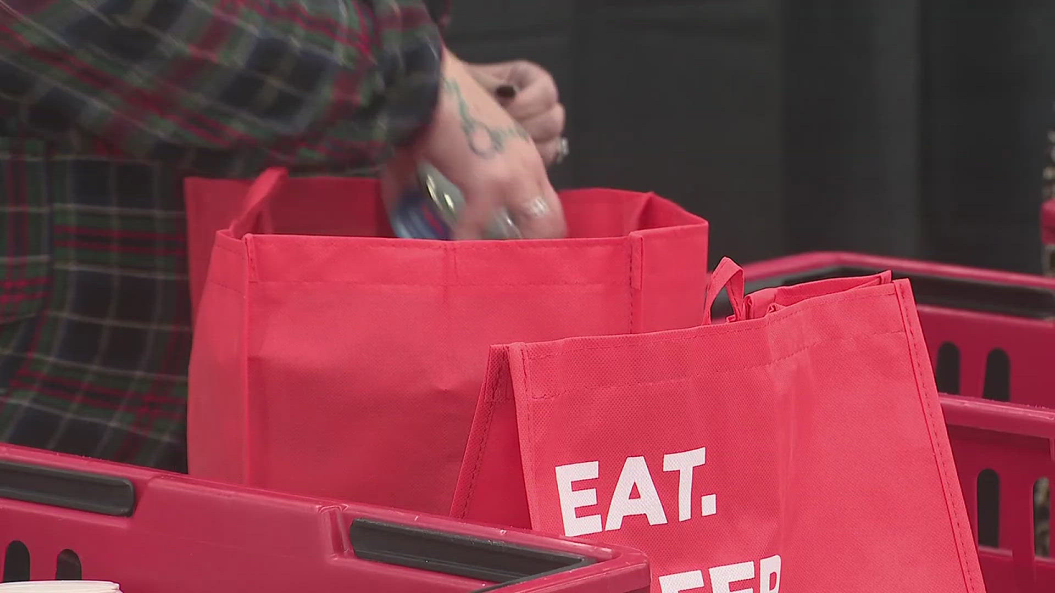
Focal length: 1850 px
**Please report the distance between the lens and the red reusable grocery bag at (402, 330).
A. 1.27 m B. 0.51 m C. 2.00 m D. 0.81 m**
A.

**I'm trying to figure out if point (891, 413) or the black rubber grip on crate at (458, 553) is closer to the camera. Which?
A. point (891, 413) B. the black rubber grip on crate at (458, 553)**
B.

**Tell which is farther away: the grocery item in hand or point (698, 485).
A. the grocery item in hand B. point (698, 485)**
A.

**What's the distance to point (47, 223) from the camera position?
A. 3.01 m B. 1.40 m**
B.

